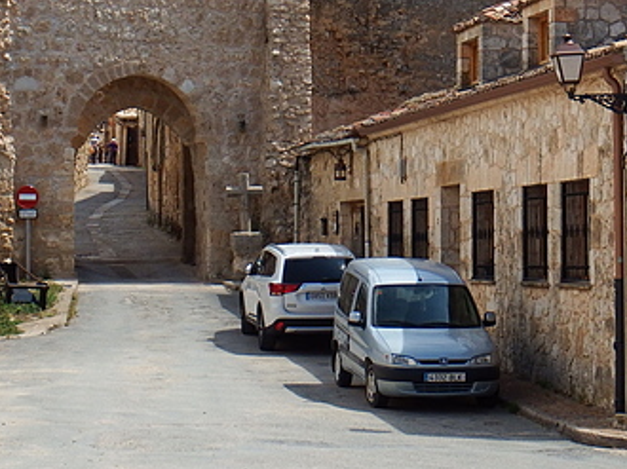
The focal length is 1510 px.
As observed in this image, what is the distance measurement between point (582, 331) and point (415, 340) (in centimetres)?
197

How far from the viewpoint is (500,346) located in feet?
71.4

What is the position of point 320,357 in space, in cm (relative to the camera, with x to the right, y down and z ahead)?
(10, 196, 2419)

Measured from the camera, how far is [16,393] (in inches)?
754

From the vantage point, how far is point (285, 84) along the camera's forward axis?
1410 inches

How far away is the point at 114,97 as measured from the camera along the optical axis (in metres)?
37.4

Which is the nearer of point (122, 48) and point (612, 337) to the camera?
point (612, 337)

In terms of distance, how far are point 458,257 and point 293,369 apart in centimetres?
316

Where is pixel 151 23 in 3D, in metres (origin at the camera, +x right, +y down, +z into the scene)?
(-3.88, -5.06, 35.87)

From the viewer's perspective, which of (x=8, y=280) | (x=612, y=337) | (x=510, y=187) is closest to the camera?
(x=612, y=337)

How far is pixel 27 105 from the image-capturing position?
3519 centimetres

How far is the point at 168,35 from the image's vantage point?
35.9 meters

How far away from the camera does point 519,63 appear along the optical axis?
25744mm

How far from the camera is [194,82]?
36.1 metres

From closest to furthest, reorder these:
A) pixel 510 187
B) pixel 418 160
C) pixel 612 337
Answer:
pixel 612 337 → pixel 510 187 → pixel 418 160

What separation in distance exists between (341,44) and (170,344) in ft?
53.1

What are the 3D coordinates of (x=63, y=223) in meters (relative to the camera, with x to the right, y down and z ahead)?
(-5.86, -0.26, 35.11)

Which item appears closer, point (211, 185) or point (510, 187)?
point (510, 187)

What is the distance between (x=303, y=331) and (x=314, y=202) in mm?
9071

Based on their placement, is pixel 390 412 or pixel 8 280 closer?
pixel 390 412

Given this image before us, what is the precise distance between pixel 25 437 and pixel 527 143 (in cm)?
816

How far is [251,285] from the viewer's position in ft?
84.4

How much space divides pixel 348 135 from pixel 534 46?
5.77m
